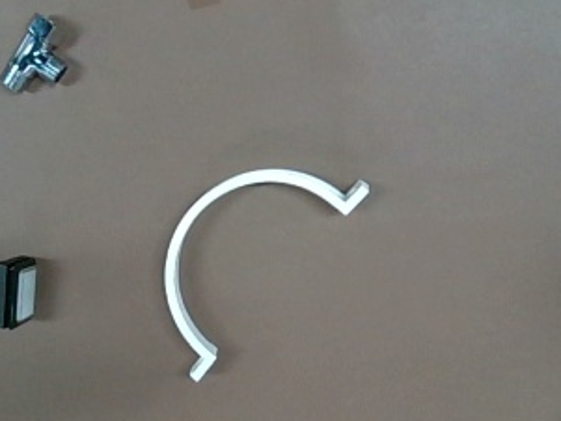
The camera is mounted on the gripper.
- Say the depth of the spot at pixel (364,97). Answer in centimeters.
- around 54 centimeters
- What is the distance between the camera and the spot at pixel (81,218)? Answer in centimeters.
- around 55 centimeters
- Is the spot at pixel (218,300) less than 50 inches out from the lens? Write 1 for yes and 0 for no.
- 1
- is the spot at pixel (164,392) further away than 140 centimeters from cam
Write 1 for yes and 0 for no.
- 0
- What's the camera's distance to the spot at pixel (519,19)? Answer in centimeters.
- around 54 centimeters
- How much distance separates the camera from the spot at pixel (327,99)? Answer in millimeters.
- around 543 millimeters
